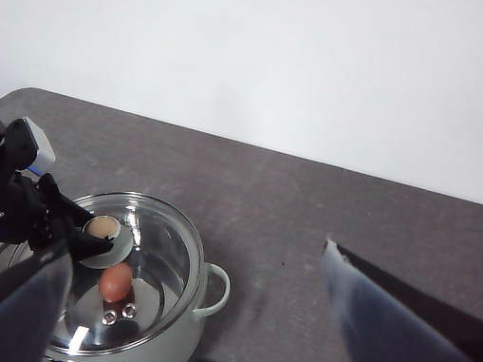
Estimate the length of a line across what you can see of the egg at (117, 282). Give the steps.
Physical size ≈ 4.1 cm
Edges: (99, 282), (130, 282)
Size in pixels = 130 − 99 = 31 px
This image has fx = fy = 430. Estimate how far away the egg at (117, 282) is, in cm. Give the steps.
Distance from the camera = focal length × physical size ÷ size in pixels = 430 × 4.1 ÷ 31 = 56.9 cm
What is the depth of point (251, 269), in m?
0.689
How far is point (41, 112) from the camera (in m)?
1.042
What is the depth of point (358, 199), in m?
0.815
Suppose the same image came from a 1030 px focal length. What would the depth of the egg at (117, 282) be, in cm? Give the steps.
Distance from the camera = focal length × physical size ÷ size in pixels = 1030 × 4.1 ÷ 31 = 136.2 cm
